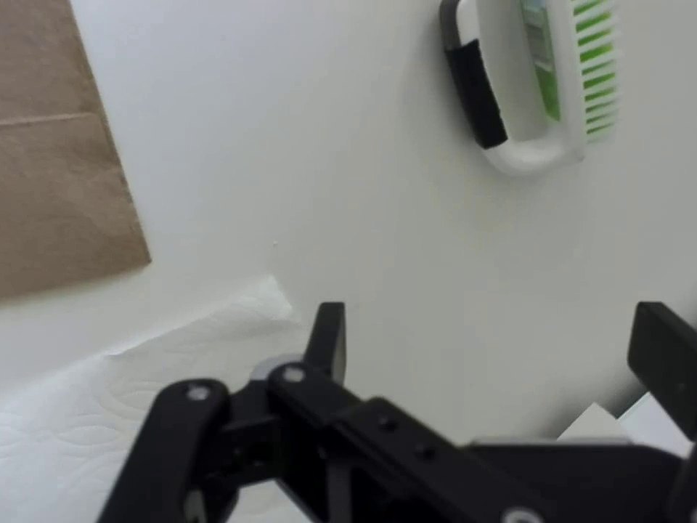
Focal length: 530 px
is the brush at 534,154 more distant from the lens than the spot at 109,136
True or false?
True.

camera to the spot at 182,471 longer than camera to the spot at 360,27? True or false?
False.

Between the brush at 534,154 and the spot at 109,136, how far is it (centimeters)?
18.7 cm.

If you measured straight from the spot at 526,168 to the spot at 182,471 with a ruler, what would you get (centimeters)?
21.5 cm.

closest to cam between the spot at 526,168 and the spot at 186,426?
The spot at 186,426.

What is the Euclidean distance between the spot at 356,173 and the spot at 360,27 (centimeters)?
6.1 cm.

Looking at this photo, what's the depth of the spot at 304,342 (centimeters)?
26.7 cm.

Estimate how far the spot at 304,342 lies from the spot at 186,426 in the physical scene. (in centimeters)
16.7 cm.

